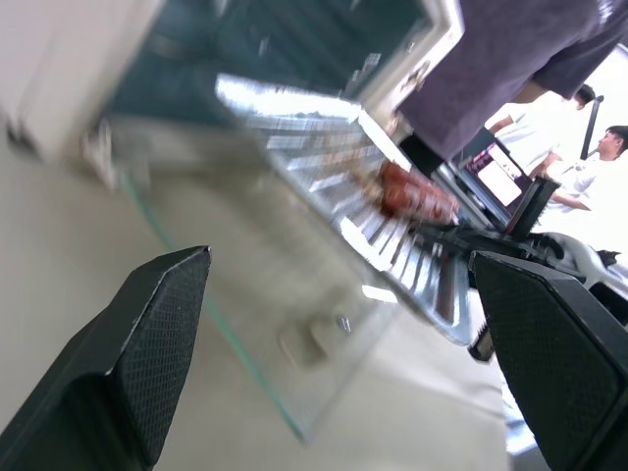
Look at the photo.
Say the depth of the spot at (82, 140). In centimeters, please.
Approximately 18.6 cm
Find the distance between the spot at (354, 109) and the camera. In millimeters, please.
Approximately 329 mm
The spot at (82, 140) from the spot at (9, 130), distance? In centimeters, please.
Approximately 2.9 cm
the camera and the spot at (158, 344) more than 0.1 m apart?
Nope
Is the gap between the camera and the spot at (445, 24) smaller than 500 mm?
Yep
